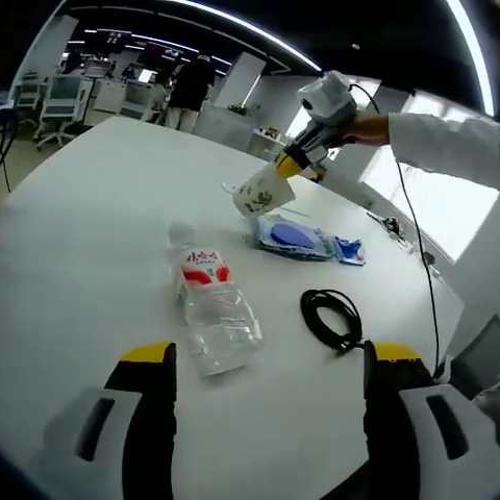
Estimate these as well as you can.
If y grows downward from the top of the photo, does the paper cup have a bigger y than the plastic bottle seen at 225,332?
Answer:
no
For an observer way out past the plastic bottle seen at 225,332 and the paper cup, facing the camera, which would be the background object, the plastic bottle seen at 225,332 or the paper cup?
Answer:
the plastic bottle
